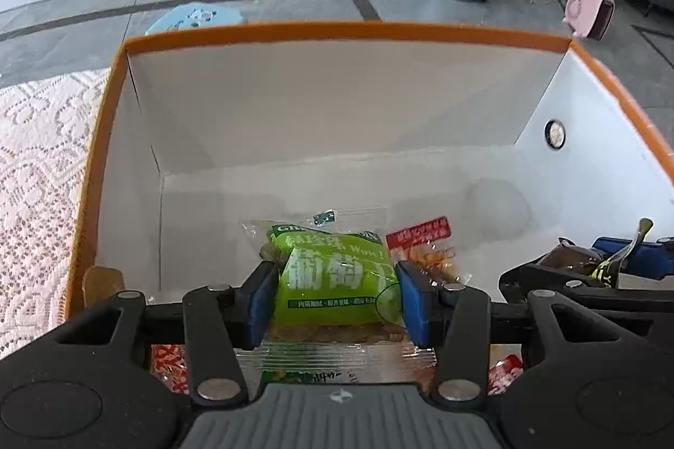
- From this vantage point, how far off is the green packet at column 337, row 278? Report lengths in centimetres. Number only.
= 12.9
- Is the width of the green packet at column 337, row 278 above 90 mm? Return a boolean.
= False
